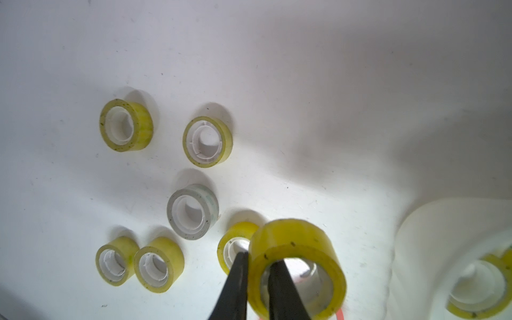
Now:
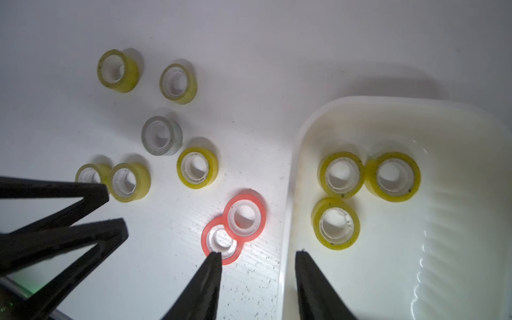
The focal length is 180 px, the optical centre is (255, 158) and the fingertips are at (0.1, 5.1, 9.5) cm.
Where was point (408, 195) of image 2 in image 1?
out of view
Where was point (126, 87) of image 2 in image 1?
[138, 147]
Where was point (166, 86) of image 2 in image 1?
[192, 145]
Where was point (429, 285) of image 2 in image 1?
out of view
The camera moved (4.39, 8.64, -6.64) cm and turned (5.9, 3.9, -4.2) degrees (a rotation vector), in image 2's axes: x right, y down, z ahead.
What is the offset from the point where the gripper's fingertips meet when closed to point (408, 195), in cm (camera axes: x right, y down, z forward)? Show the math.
In image 1: out of view, so can't triangulate
Estimated depth ≈ 18.2 cm
Right of the camera ≈ 15.6 cm
Down from the camera ≈ 3.5 cm
Offset = (right, down, depth) - fingertips = (15.6, 3.5, 18.2) - (0.1, 5.1, 9.5) = (15.5, -1.6, 8.7) cm
Would the fingertips close on that exact spot? no
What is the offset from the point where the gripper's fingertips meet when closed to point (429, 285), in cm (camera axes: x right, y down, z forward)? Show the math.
In image 1: out of view, so can't triangulate
Estimated depth ≈ 18.9 cm
Right of the camera ≈ 18.4 cm
Down from the camera ≈ 12.5 cm
Offset = (right, down, depth) - fingertips = (18.4, 12.5, 18.9) - (0.1, 5.1, 9.5) = (18.3, 7.4, 9.4) cm
Would the fingertips close on that exact spot? no
